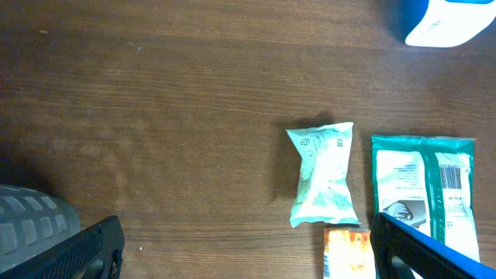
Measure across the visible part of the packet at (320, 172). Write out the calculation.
True size: about 11.0 cm
Opposite edges: (318, 127), (324, 221)
Apparent size = sqrt((324 - 318)^2 + (221 - 127)^2) = 94 px
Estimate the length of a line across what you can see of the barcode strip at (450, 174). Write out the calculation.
True size: about 3.0 cm
Opposite edges: (450, 165), (450, 188)
Apparent size = 188 - 165 = 23 px
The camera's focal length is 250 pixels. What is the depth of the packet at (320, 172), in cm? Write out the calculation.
Depth = focal length * true size / apparent size = 250 * 11.0 / 94 = 29.3 cm
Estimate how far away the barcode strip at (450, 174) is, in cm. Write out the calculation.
Depth = focal length * true size / apparent size = 250 * 3.0 / 23 = 32.6 cm
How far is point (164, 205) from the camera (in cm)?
31.1
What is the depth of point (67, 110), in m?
0.320
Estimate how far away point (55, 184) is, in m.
0.306
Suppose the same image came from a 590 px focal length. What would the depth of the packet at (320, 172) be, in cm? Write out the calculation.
Depth = focal length * true size / apparent size = 590 * 11.0 / 94 = 69.0 cm
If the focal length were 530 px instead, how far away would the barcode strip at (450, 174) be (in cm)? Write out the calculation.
Depth = focal length * true size / apparent size = 530 * 3.0 / 23 = 69.1 cm
